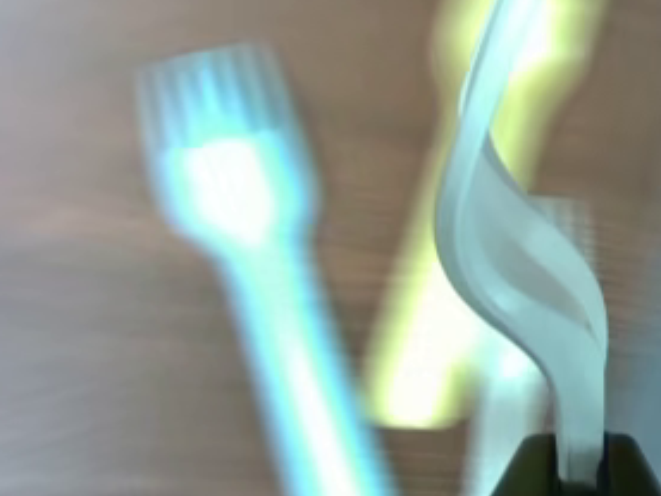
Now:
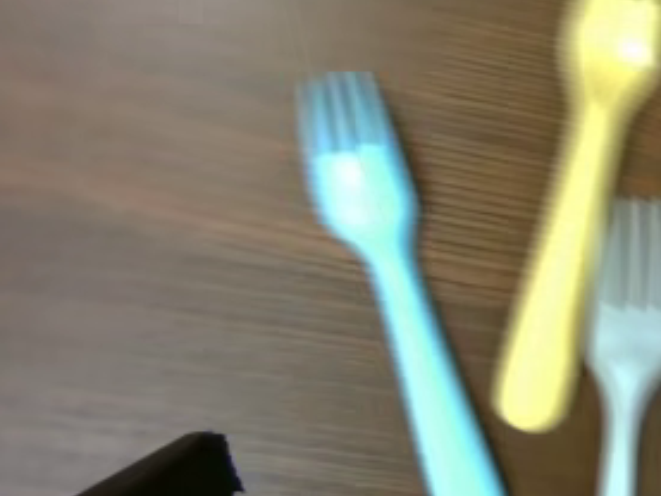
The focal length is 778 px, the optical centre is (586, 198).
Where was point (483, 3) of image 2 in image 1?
out of view
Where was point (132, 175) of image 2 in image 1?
out of view
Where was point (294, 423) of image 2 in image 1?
[149, 435]
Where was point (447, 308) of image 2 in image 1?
[337, 307]
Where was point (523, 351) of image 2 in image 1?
[420, 352]
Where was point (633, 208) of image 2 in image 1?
[542, 205]
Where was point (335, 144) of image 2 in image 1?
[218, 126]
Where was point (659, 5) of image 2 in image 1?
out of view
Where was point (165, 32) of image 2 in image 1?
out of view
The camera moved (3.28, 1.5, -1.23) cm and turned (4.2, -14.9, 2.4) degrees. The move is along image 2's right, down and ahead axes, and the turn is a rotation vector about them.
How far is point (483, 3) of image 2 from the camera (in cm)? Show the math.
In image 1: out of view, so can't triangulate
Estimated depth ~ 22.5 cm
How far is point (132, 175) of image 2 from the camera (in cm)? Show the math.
In image 1: out of view, so can't triangulate
Estimated depth ~ 22.8 cm
